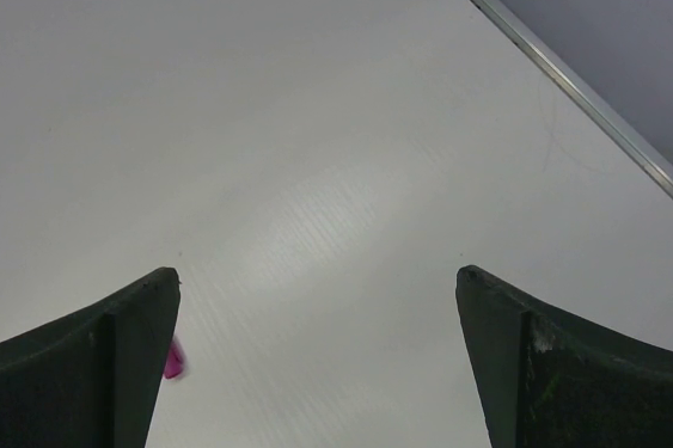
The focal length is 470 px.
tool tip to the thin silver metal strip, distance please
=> The thin silver metal strip is 28.8 centimetres away.
